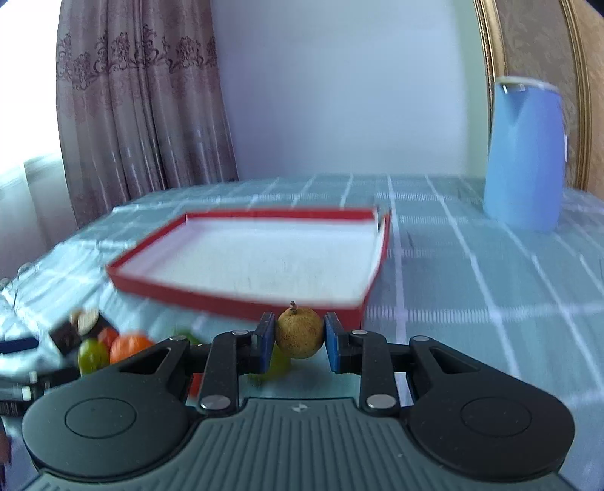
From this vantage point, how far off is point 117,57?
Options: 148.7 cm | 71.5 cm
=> 71.5 cm
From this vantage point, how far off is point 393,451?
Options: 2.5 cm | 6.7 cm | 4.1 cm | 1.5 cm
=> 4.1 cm
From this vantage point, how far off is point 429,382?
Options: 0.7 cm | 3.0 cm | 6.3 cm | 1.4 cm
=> 6.3 cm
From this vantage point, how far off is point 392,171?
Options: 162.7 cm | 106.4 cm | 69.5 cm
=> 106.4 cm
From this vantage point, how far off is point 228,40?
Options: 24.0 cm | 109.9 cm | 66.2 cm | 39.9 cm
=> 109.9 cm
